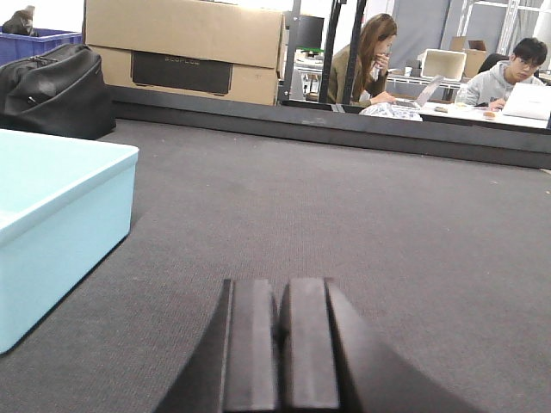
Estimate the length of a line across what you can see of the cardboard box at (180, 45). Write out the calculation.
Physical span ≈ 47.7 cm
Endpoints: (86, 34), (282, 58)
Span in pixels = √((282 − 86)² + (58 − 34)²) = 197 px
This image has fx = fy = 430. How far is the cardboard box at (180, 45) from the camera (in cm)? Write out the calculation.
Distance = focal length × physical span / span in pixels = 430 × 47.7 / 197 = 104.1 cm
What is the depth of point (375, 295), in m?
0.440
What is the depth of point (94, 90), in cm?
88.1
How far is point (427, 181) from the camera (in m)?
0.843
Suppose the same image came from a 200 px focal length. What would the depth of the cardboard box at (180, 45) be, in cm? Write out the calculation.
Distance = focal length × physical span / span in pixels = 200 × 47.7 / 197 = 48.4 cm
